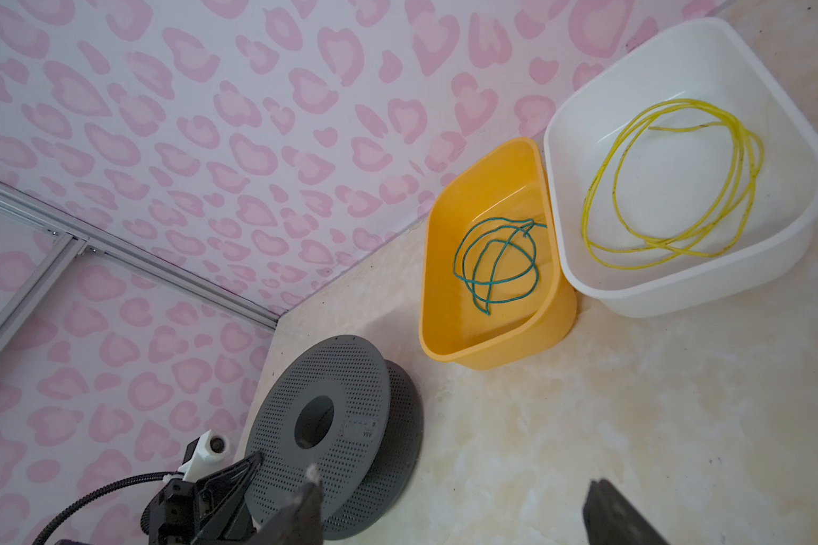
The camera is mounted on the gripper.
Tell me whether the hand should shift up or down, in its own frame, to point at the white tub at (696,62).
up
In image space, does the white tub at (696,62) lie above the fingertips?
yep
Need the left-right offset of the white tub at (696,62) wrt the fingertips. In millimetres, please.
right 232 millimetres
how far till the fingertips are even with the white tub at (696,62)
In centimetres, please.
roughly 32.4 centimetres
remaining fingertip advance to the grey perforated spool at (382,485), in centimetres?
roughly 19.0 centimetres
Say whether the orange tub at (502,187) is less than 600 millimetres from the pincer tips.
yep
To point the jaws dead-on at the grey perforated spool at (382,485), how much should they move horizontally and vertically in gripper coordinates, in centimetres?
left 7.0 centimetres / down 24.4 centimetres
